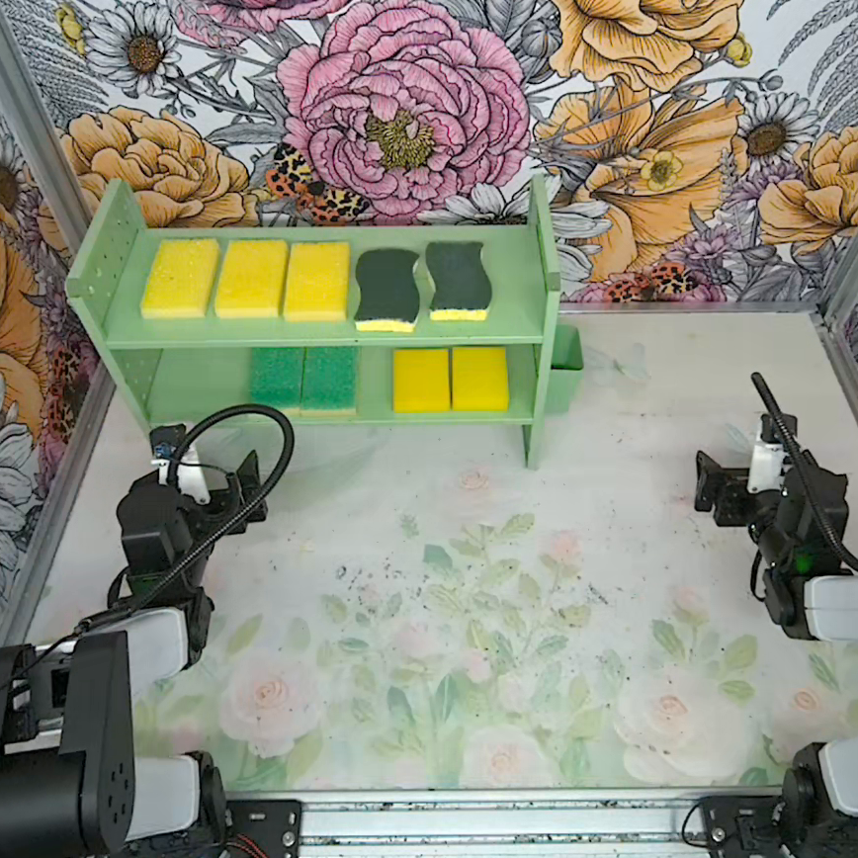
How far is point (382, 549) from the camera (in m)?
0.96
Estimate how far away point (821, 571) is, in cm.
75.6
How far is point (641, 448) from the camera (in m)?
1.10
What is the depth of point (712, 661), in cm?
87.5
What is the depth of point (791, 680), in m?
0.86
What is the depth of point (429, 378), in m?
0.96
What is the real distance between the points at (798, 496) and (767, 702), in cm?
26.7
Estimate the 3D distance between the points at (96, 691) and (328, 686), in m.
0.44
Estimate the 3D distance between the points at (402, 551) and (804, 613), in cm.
47.4
